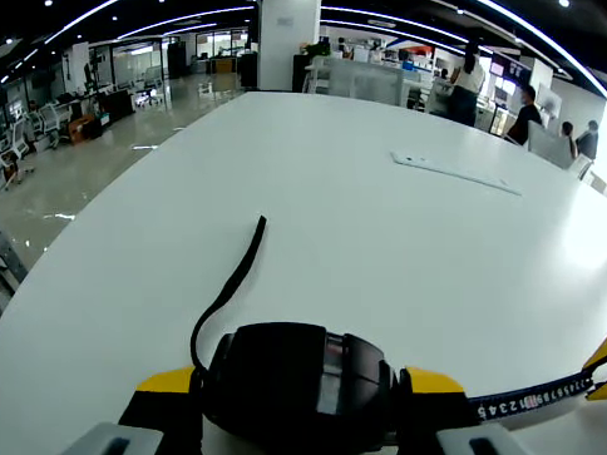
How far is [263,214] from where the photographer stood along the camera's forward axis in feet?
0.953

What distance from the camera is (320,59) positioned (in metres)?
2.543

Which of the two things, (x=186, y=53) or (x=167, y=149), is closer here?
(x=167, y=149)

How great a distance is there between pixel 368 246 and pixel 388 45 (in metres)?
6.751

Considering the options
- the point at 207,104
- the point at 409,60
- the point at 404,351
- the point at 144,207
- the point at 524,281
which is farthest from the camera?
the point at 409,60

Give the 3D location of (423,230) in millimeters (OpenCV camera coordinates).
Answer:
(139, 1, 288)

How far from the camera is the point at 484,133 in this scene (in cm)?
87.0

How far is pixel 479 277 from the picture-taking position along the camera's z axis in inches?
9.11

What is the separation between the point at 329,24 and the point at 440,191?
6.722m

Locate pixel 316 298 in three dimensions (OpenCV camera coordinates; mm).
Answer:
(10, 56, 205)

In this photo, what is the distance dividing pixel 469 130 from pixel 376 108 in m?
0.373

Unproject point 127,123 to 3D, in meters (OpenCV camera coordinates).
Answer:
(-2.874, -1.763, 3.412)

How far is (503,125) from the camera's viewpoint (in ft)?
9.141

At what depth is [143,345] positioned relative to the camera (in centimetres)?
15.8

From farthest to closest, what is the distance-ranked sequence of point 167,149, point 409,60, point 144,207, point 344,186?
1. point 409,60
2. point 167,149
3. point 344,186
4. point 144,207

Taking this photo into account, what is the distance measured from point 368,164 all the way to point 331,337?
0.371 metres

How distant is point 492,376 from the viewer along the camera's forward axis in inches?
5.71

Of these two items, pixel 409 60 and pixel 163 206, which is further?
pixel 409 60

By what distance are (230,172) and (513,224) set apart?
0.442 m

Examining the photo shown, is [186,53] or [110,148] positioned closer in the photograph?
[110,148]

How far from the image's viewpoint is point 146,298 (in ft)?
0.627

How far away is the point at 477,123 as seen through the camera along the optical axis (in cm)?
269.7

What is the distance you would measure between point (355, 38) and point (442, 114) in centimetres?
394.7
